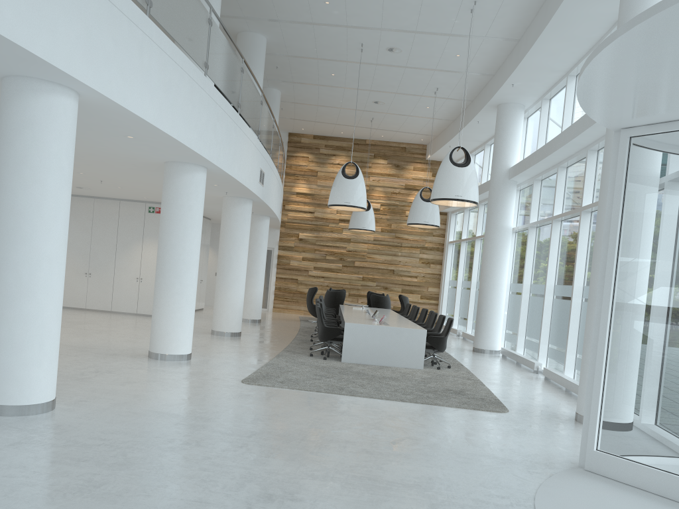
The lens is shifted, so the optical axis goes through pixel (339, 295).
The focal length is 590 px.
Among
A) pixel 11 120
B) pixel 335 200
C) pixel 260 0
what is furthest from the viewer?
pixel 335 200

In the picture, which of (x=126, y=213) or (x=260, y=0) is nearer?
(x=260, y=0)

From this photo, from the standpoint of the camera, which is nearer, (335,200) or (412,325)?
(412,325)

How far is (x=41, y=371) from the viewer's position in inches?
219

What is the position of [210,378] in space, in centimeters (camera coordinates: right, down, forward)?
(-178, 115, 813)

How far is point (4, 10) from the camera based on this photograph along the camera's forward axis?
4.33 m

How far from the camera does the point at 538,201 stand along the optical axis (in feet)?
44.7

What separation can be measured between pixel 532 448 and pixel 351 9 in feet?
29.6

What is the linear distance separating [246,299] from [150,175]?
647 cm

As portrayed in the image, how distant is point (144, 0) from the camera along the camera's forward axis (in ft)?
20.9

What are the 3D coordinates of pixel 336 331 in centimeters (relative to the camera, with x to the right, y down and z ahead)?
(-5, 66, 1080)

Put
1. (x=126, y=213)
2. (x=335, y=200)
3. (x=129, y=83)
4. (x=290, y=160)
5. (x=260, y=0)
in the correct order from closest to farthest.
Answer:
(x=129, y=83), (x=260, y=0), (x=335, y=200), (x=126, y=213), (x=290, y=160)

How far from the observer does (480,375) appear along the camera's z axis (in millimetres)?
10747

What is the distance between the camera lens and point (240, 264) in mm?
13071

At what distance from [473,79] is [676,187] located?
416 inches

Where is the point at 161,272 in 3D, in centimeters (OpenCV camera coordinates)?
(-278, -35, 919)

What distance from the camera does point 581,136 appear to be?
9.93 meters

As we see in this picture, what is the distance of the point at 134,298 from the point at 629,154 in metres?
13.5

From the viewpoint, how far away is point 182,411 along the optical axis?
6160mm

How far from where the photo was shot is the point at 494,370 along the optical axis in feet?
37.9

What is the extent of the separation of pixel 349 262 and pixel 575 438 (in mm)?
15753

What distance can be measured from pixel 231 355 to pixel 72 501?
6664mm

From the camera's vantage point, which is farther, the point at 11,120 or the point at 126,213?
the point at 126,213
